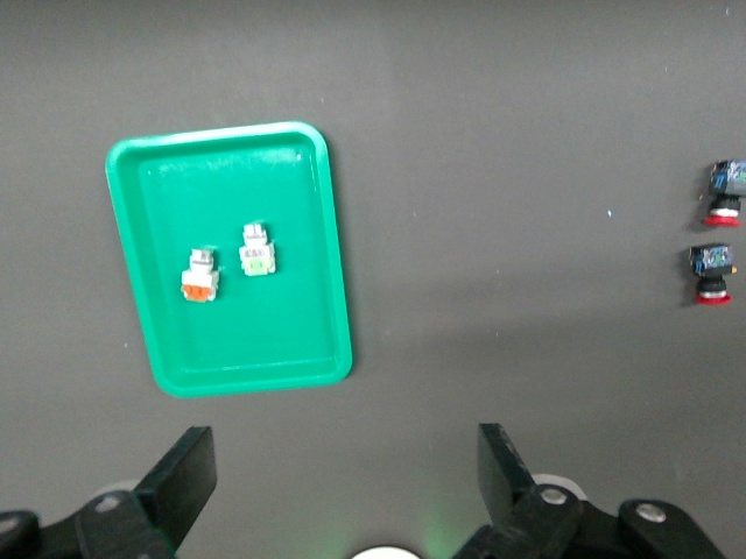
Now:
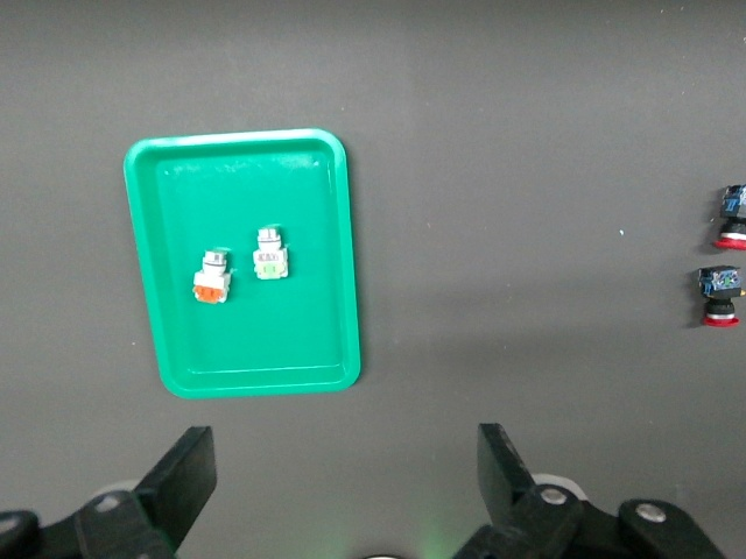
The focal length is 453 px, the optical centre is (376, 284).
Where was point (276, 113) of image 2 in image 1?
[256, 108]
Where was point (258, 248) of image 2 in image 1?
[244, 244]
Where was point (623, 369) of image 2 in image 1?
[616, 352]
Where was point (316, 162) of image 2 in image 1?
[298, 156]
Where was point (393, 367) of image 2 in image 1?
[385, 358]
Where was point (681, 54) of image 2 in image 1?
[662, 30]
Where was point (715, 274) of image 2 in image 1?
[705, 251]
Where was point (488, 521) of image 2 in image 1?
on the gripper
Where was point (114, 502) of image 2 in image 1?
on the gripper
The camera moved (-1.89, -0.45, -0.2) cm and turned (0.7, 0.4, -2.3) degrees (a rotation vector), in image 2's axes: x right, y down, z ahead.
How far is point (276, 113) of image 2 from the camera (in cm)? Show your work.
In image 1: (256, 108)
Lens distortion: small
Without the rotation = (256, 108) rotated by (-0.7, -0.4, 2.3) degrees = (260, 109)
Disparity in x = 260 - 276 = -16 px
Pixels from centre = 260 - 376 = -116 px
Depth = (focal length * move right - pixels from centre * move ahead) / disparity = (453 * (-1.89) - (-116) * (-0.2)) / (-16) = (-856.17 - 23.2) / (-16) = -879.37 / (-16) = 55.0 cm
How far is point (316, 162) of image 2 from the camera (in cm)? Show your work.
In image 1: (298, 156)
Lens distortion: small
Without the rotation = (298, 156) rotated by (-0.7, -0.4, 2.3) degrees = (300, 159)
Disparity in x = 300 - 316 = -16 px
Pixels from centre = 300 - 376 = -76 px
Depth = (focal length * move right - pixels from centre * move ahead) / disparity = (453 * (-1.89) - (-76) * (-0.2)) / (-16) = (-856.17 - 15.2) / (-16) = -871.37 / (-16) = 54.5 cm
